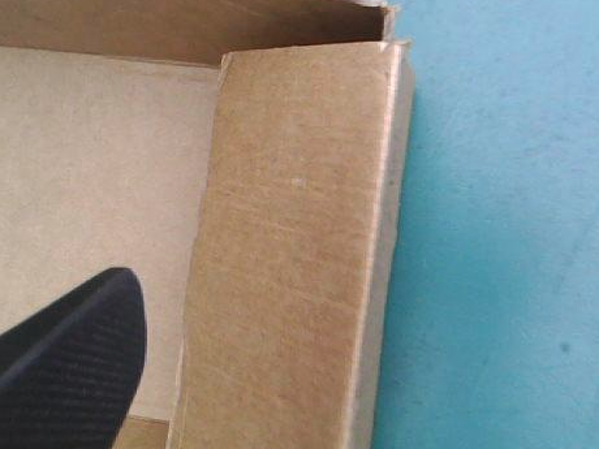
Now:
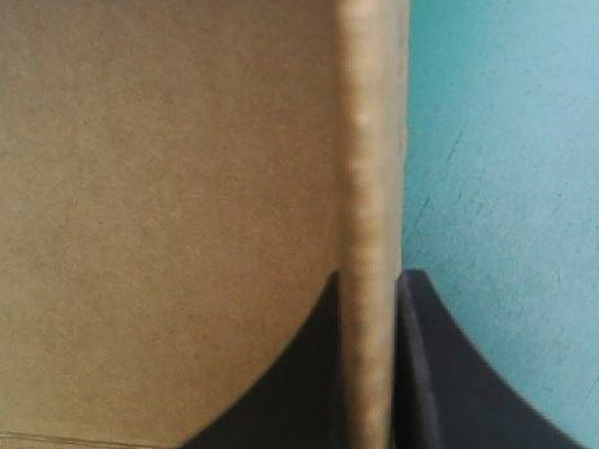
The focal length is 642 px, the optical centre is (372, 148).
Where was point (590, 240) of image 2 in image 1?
[459, 208]
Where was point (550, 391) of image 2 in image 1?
[420, 415]
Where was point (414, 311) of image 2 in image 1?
on the gripper
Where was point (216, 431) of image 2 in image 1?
on the gripper
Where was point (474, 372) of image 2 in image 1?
on the gripper
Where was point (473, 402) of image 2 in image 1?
on the gripper
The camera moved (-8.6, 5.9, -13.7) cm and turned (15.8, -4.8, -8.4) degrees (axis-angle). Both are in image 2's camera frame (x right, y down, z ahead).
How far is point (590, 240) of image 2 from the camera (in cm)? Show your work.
In image 1: (459, 208)
Lens distortion: small
Without the rotation = (459, 208) rotated by (-15.8, 4.8, 8.4) degrees = (499, 416)
Parallax in y = 416 − 240 = 176 px
Pixels from centre = 416 − 148 = 268 px
Depth = (focal length × move down − pixels from centre × move ahead) ÷ parallax = (642 × 5.9 − 268 × (-13.7)) ÷ 176 = (3787.8 − (-3671.6)) ÷ 176 = 7459.4 ÷ 176 = 42.4 cm
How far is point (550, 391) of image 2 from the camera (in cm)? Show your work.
In image 1: (420, 415)
Lens distortion: small
Without the rotation = (420, 415) rotated by (-15.8, 4.8, 8.4) degrees = (426, 669)
Parallax in y = 669 − 391 = 278 px
Pixels from centre = 669 − 148 = 521 px
Depth = (focal length × move down − pixels from centre × move ahead) ÷ parallax = (642 × 5.9 − 521 × (-13.7)) ÷ 278 = (3787.8 − (-7137.7)) ÷ 278 = 10925.5 ÷ 278 = 39.3 cm
